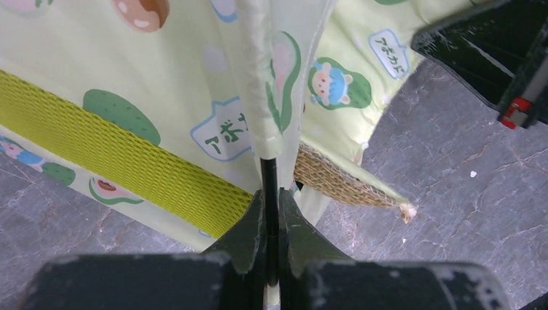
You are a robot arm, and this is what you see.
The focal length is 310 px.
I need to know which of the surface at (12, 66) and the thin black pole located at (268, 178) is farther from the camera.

The surface at (12, 66)

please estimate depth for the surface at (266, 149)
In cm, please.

11.3 cm

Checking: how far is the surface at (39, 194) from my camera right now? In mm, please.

258 mm

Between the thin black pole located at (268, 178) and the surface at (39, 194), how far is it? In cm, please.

23.8 cm

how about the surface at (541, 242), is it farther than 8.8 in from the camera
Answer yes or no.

Yes

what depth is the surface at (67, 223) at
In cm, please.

26.0 cm

